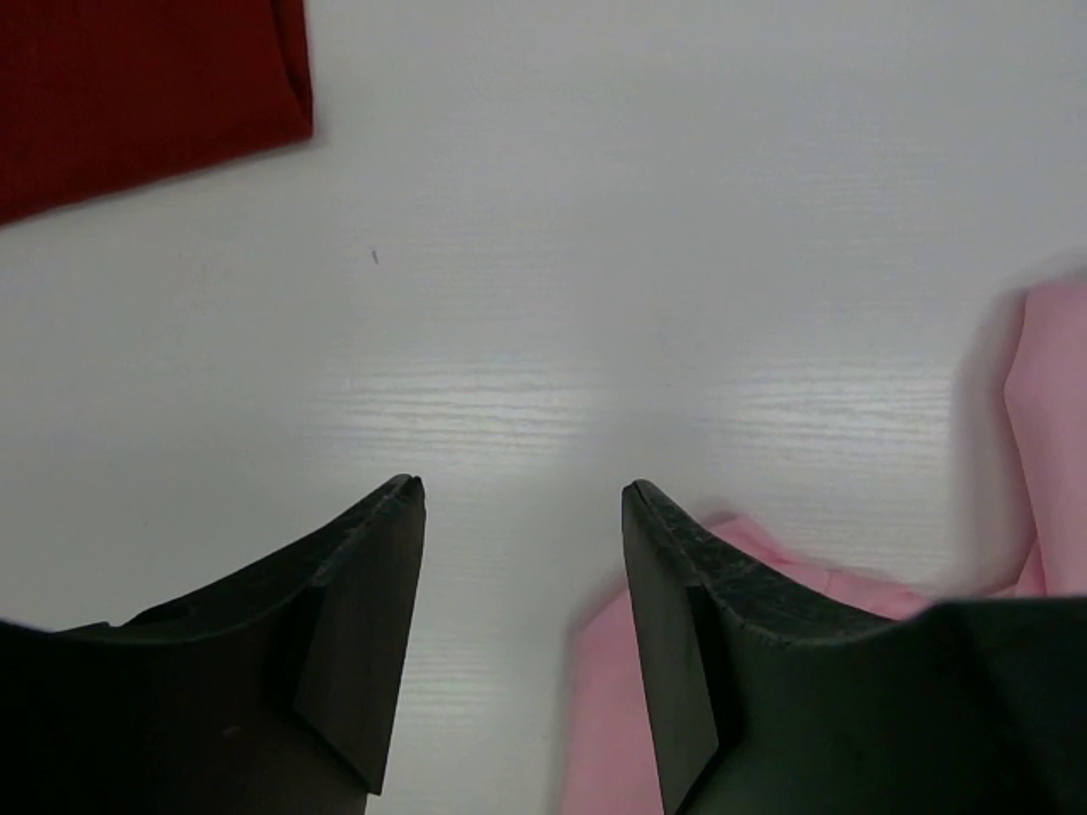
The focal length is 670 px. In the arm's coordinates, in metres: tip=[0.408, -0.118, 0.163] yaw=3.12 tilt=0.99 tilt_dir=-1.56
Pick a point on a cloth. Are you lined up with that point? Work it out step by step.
Cloth: at (123, 92)
Where the gripper would land if lowered vertically: (551, 487)
Error right in the image ~ -0.187 m
Error up in the image ~ 0.173 m
Image right, in the arm's axes = (cos(yaw), sin(yaw)) = (cos(3.12), sin(3.12)) = (-1.000, 0.022)
Image up, in the arm's axes = (-sin(yaw), cos(yaw)) = (-0.022, -1.000)
Move = error right * image right + error up * image up = -0.187 * (-1.000, 0.022) + 0.173 * (-0.022, -1.000) = (0.183, -0.177) m
New position = tip + move = (0.408, -0.118) + (0.183, -0.177) = (0.591, -0.295) m
Length of the move = sqrt(0.183**2 + (-0.177)**2) = 0.255 m
Lined up (within 0.02 m)? 0.255 >= 0.02, so no
